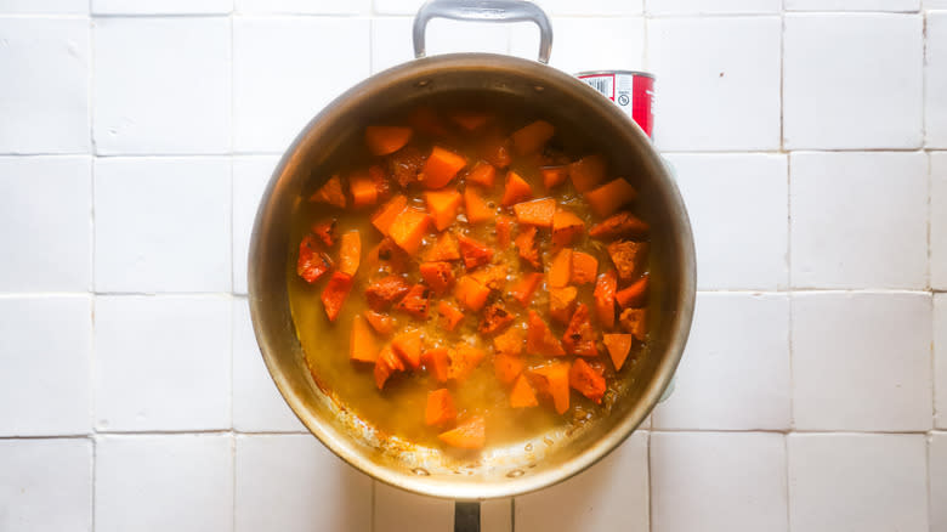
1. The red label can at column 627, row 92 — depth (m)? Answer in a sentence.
The estimated depth of the red label can at column 627, row 92 from the camera is 0.481 m.
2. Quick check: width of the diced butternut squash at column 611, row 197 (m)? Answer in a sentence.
A gripper closing on the diced butternut squash at column 611, row 197 needs an opening of about 0.021 m.
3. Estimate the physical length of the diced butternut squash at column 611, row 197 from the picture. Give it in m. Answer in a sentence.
Measured along its longest side, the diced butternut squash at column 611, row 197 is about 0.033 m.
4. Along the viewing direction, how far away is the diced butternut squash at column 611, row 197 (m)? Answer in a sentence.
Measured from the camera, the diced butternut squash at column 611, row 197 is 0.485 m away.
